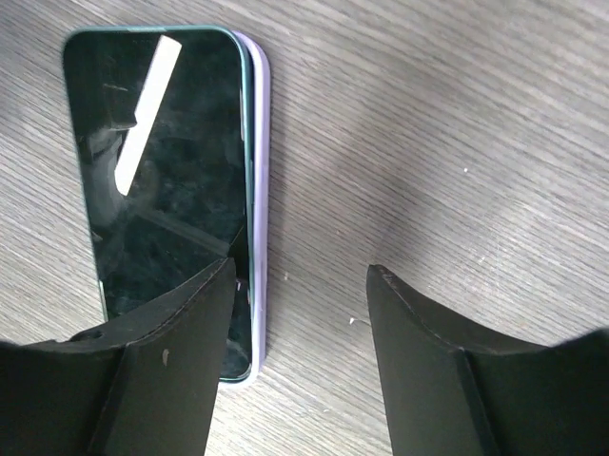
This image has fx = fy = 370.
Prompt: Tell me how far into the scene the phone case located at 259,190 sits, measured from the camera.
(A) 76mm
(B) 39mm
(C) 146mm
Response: C

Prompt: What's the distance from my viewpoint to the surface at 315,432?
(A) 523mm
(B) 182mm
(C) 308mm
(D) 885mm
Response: B

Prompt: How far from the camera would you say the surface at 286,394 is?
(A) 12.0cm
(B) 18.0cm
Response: B

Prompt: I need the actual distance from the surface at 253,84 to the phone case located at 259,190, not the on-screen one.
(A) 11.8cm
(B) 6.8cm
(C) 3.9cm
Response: C

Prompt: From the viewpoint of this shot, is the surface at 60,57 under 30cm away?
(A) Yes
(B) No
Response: A

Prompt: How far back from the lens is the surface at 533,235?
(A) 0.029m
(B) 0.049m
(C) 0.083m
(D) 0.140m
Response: D

